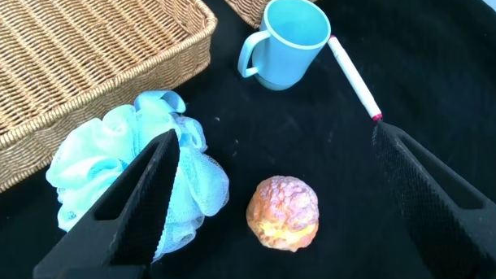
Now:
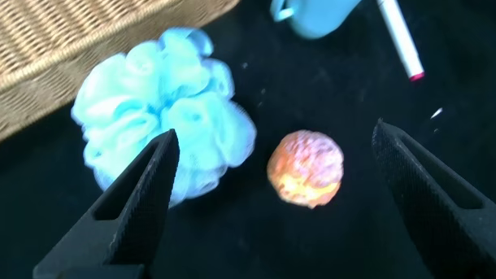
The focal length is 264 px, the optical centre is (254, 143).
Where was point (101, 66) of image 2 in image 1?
[77, 130]
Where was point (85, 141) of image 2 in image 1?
[60, 203]
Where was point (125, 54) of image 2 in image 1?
[101, 118]
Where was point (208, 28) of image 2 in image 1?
[179, 90]
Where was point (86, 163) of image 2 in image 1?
[60, 226]
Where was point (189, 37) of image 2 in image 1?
[162, 98]
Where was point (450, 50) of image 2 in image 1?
[402, 91]
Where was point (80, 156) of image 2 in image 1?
[54, 219]
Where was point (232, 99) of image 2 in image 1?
[204, 152]
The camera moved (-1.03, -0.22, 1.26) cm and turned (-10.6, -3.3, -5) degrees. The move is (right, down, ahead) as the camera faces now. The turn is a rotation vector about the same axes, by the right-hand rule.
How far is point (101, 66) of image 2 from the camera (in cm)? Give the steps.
In image 1: (77, 130)
Lens distortion: small
With the camera's turn undone = (77, 130) rotated by (10.6, 3.3, 5) degrees = (97, 67)
Parallax in x = 97 − 101 = -4 px, too small to triangulate
Depth by eye ≈ 18.3 cm
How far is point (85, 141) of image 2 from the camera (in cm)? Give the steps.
In image 1: (60, 203)
Lens distortion: small
With the camera's turn undone = (60, 203) rotated by (10.6, 3.3, 5) degrees = (84, 136)
Parallax in y = 136 − 141 = -5 px, too small to triangulate
Depth by eye ≈ 25.5 cm
